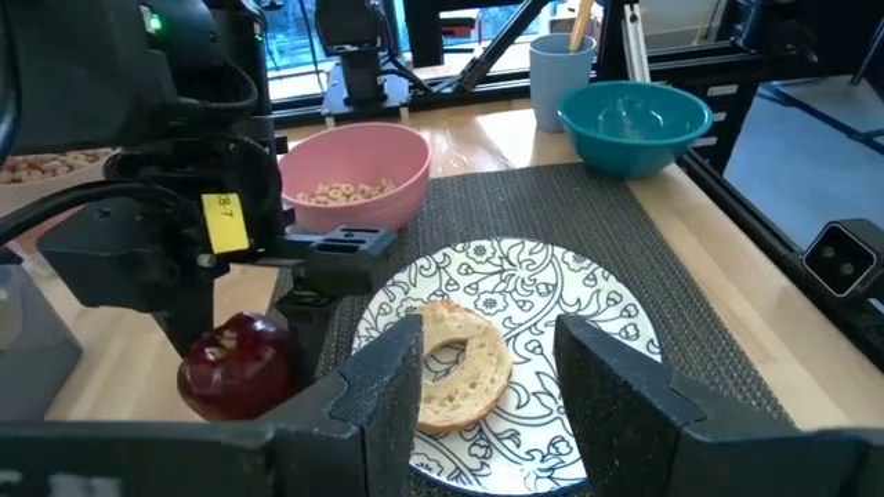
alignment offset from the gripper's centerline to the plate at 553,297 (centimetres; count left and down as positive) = [-7.4, 10.0]
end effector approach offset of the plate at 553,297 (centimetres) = 22.8
